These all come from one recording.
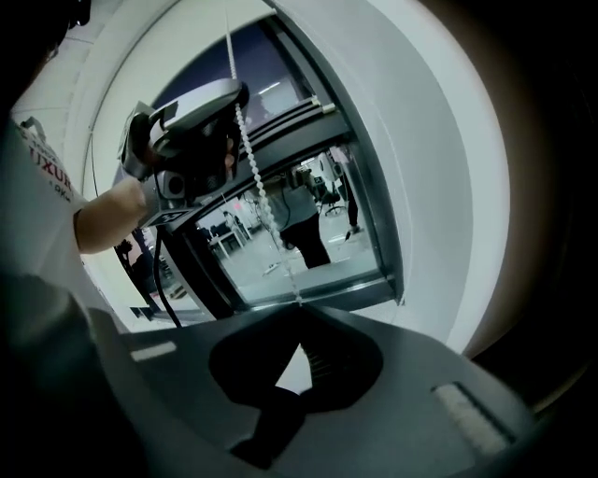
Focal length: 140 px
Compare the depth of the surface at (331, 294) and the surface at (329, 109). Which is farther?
The surface at (331, 294), by depth.

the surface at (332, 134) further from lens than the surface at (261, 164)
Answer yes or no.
No

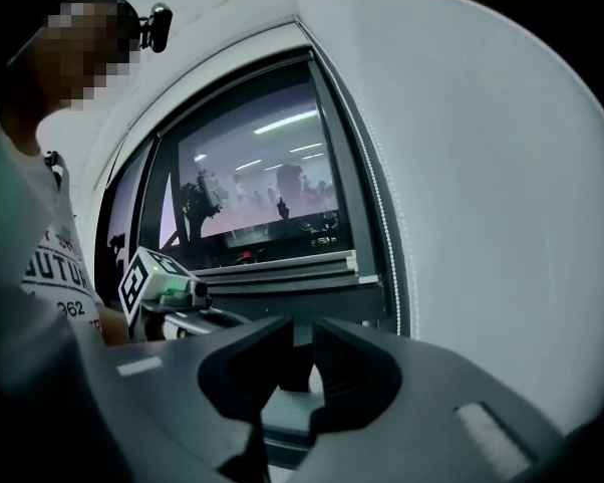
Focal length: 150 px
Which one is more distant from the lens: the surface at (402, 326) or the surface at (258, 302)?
the surface at (258, 302)

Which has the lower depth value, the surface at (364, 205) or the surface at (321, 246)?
The surface at (364, 205) is closest.

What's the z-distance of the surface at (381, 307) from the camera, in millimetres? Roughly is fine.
The surface at (381, 307) sits about 245 millimetres away.

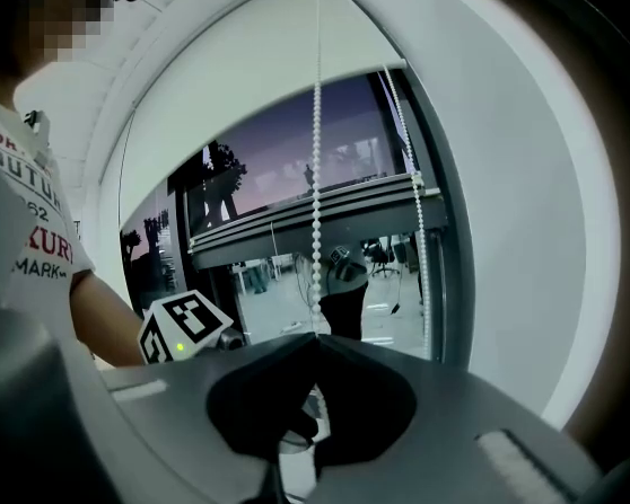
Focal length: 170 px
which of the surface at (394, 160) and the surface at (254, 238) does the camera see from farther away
The surface at (254, 238) is the farther one.

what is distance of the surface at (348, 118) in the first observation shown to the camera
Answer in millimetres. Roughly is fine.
The camera is 280 millimetres from the surface at (348, 118) in the first observation shown.

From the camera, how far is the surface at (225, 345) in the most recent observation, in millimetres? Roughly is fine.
150 millimetres from the camera.

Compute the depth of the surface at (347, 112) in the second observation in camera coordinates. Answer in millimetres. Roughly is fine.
That's 268 millimetres.

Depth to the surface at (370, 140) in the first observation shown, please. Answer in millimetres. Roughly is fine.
Somewhere near 286 millimetres.

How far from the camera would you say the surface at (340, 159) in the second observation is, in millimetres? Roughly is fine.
About 285 millimetres from the camera.

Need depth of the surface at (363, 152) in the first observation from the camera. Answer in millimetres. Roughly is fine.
It's about 310 millimetres away.

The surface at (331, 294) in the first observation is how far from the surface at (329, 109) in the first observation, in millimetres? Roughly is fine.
About 687 millimetres.

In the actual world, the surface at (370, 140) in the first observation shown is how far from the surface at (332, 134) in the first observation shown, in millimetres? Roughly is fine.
Roughly 106 millimetres in a straight line.

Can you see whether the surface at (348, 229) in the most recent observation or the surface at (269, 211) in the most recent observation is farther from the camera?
The farther one is the surface at (269, 211) in the most recent observation.

